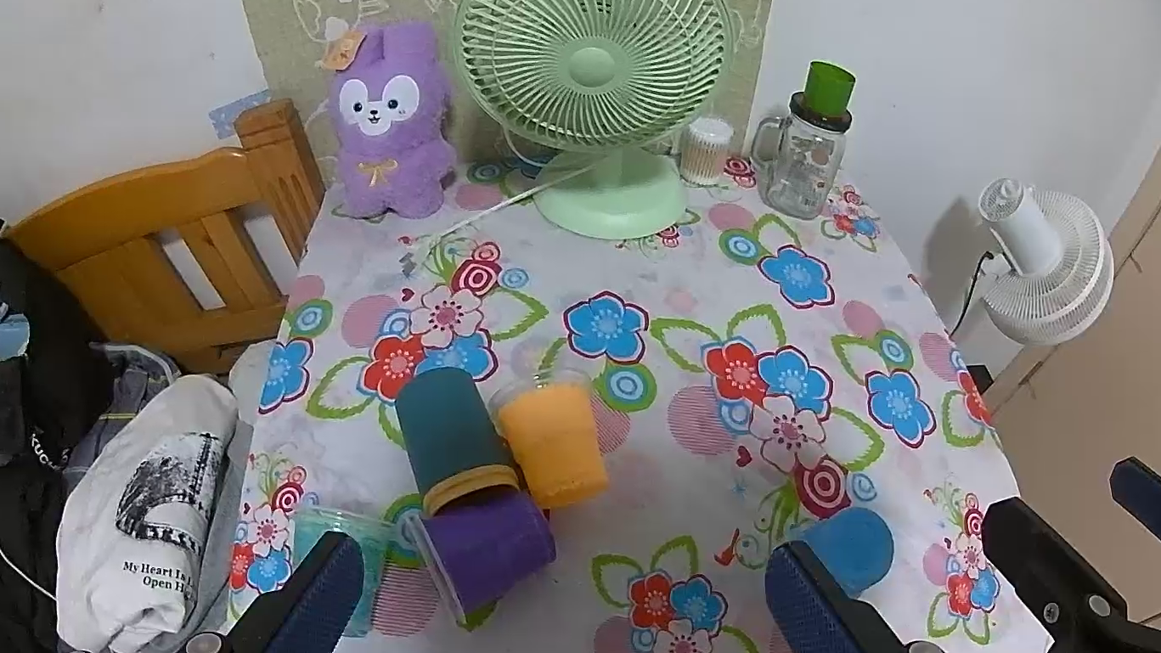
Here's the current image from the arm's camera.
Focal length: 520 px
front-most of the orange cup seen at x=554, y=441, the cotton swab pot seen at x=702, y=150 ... The orange cup.
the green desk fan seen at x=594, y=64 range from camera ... 32.7cm.
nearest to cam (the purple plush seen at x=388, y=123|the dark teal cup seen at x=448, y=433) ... The dark teal cup.
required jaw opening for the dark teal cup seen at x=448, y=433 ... 6.5cm.
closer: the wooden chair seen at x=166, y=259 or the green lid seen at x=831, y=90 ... The green lid.
